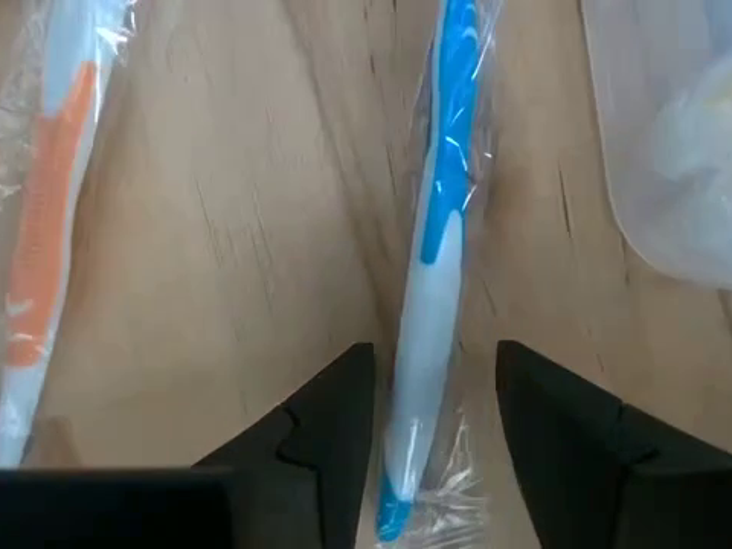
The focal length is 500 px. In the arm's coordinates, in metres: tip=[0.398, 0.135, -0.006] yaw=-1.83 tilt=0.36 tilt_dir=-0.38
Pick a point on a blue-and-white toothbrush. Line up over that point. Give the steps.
Blue-and-white toothbrush: at (435, 260)
Where the gripper would land: (444, 358)
Offset right in the image ≈ -0.002 m
Offset up in the image ≈ 0.021 m
Image right, in the arm's axes = (cos(yaw), sin(yaw)) = (cos(-1.83), sin(-1.83)) = (-0.256, -0.967)
Image up, in the arm's axes = (-sin(yaw), cos(yaw)) = (0.967, -0.256)
Move = offset right × image right + offset up × image up = -0.002 × (-0.256, -0.967) + 0.021 × (0.967, -0.256) = (0.021, -0.003) m
New position = tip + move = (0.398, 0.135) + (0.021, -0.003) = (0.419, 0.132) m
Distance to move = √(0.021² + (-0.003)²) = 0.021 m
Lined up to begin with (within 0.02 m)? 0.021 ≥ 0.02, so no
